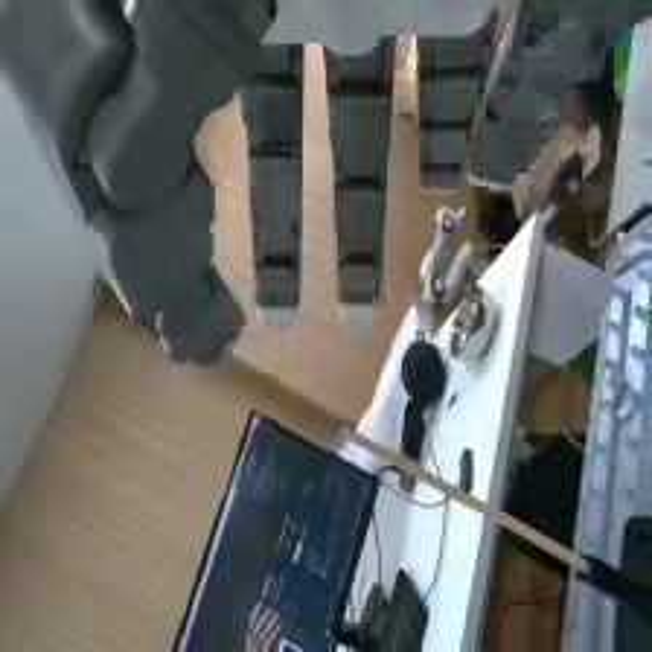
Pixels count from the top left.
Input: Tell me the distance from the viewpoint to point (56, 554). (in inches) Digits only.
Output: 94.0
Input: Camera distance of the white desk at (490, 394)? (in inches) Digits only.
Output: 26.5
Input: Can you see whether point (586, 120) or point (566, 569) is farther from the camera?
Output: point (586, 120)
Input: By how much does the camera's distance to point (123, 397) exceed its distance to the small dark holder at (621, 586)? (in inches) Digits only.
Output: 95.7
